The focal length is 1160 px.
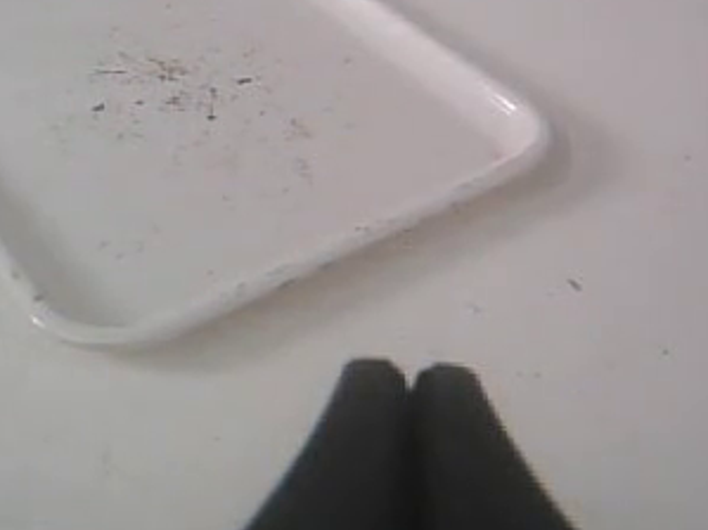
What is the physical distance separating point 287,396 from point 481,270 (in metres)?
0.079

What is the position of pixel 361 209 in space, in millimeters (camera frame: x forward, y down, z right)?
(401, -19, 2)

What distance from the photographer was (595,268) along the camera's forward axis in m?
0.377

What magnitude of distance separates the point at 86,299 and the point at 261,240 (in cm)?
5.9

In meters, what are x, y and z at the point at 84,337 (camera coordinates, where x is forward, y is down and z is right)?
(0.350, 0.021, -0.079)

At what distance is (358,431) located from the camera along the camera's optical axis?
10.1 centimetres

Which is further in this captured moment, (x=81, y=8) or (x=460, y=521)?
(x=81, y=8)

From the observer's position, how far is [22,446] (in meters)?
0.328

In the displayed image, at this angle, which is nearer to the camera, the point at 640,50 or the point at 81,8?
the point at 640,50

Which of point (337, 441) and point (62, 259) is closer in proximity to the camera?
point (337, 441)

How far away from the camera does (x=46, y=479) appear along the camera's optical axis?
1.050 feet

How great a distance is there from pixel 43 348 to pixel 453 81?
0.191 metres

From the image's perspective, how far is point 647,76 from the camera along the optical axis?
0.462 meters

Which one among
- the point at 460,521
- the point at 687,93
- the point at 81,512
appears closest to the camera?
the point at 460,521

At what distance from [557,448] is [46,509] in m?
0.135

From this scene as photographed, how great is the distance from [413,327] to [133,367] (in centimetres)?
8.3

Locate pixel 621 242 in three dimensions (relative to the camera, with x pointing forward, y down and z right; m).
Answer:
(0.387, -0.007, 0.089)

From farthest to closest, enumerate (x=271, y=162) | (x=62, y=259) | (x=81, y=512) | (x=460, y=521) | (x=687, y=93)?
(x=687, y=93), (x=271, y=162), (x=62, y=259), (x=81, y=512), (x=460, y=521)

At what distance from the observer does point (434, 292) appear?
14.56 inches

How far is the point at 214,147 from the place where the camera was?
1.405ft

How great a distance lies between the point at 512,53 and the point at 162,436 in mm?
232

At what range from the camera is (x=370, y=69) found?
18.37 inches

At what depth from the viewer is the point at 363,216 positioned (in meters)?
0.397
